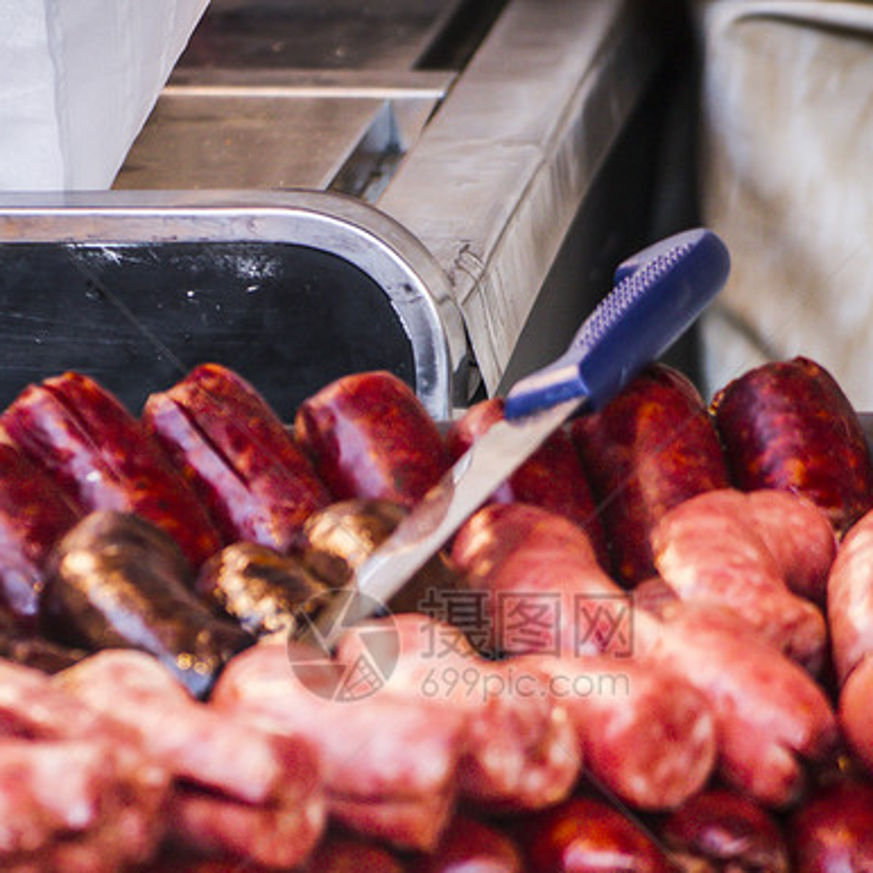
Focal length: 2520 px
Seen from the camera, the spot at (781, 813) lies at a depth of 0.848 meters.
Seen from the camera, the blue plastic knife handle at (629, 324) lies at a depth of 0.944 meters.
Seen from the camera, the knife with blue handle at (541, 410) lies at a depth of 0.916 meters.
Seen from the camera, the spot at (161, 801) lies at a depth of 0.756 meters.
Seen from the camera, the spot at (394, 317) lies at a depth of 1.169 meters.
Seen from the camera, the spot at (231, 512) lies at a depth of 0.962 meters.
